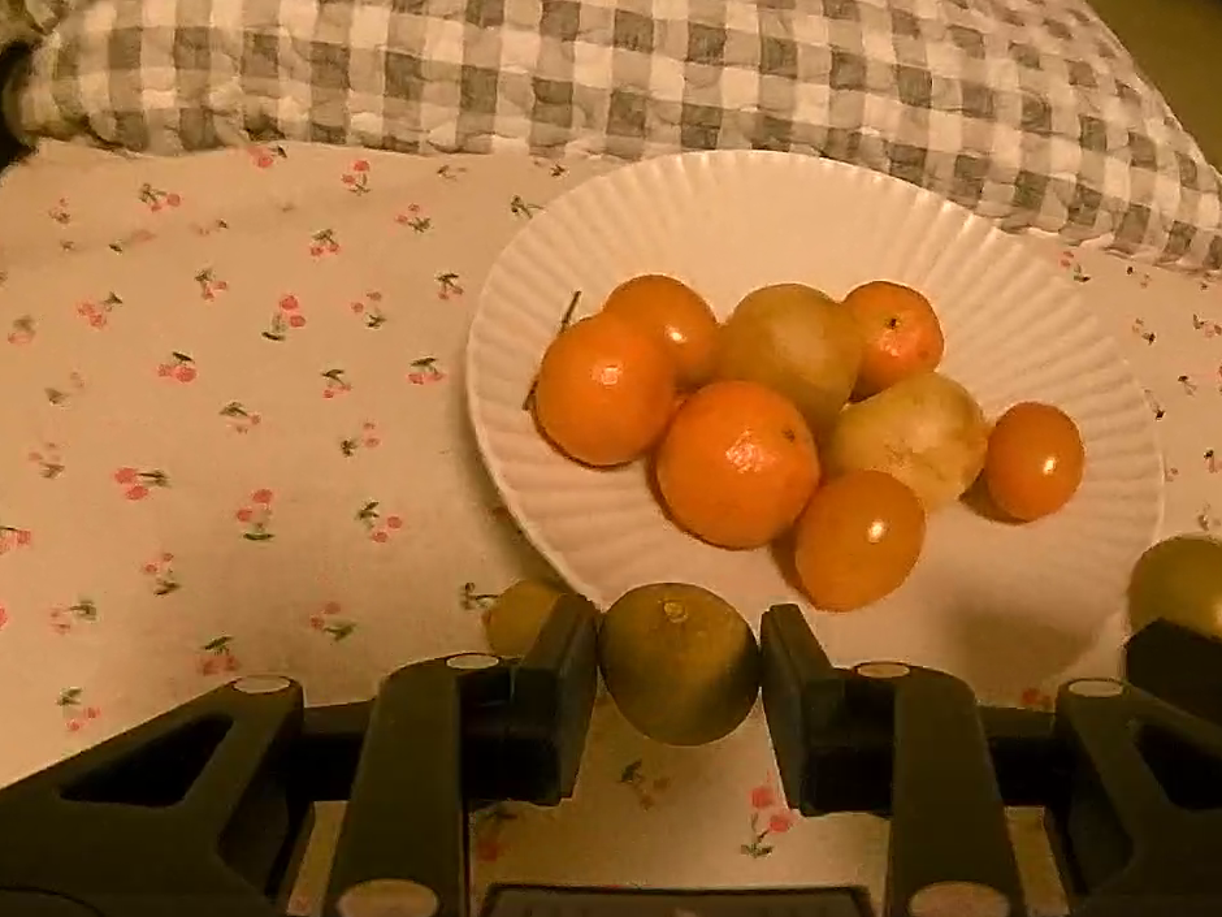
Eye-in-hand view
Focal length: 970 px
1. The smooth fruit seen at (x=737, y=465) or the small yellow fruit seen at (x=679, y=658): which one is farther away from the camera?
the smooth fruit
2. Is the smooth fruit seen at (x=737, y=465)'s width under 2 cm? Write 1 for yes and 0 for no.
0
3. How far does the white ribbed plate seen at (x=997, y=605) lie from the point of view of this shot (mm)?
249 mm
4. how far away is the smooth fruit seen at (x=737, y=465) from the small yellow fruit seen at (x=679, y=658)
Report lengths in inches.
4.0 in
